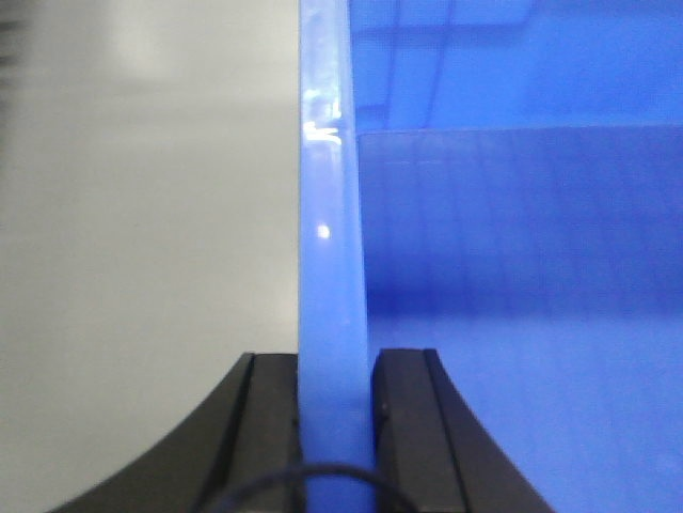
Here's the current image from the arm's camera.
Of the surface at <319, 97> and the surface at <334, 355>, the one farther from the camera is the surface at <319, 97>.
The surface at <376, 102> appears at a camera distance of 30.2 centimetres.
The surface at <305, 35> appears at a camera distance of 15.3 centimetres.
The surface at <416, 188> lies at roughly 33.1 centimetres from the camera.
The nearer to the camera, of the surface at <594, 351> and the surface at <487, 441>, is the surface at <487, 441>.
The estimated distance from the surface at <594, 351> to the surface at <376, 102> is 17.6 centimetres.
